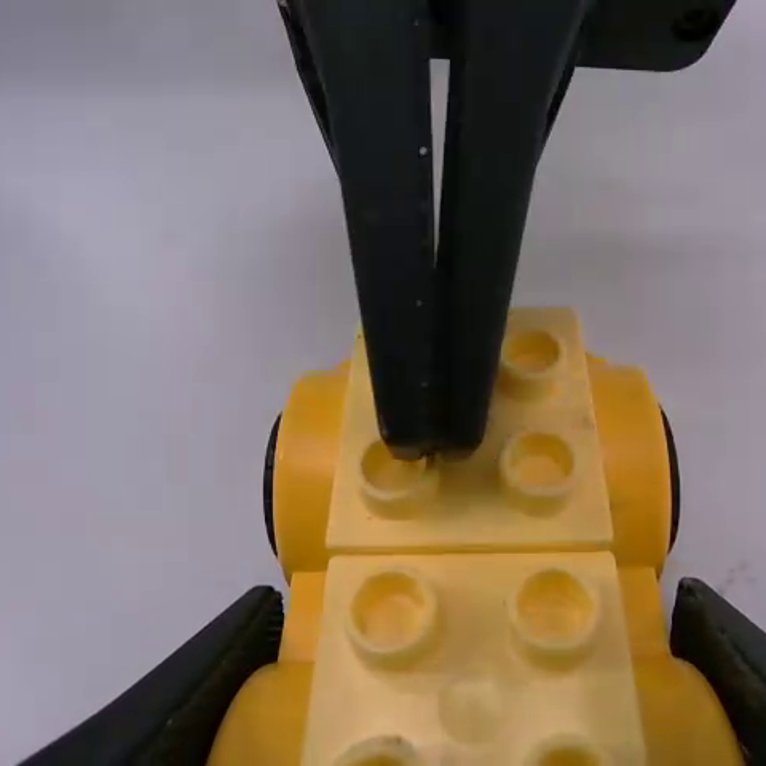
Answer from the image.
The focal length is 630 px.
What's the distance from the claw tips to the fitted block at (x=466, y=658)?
3.4 cm
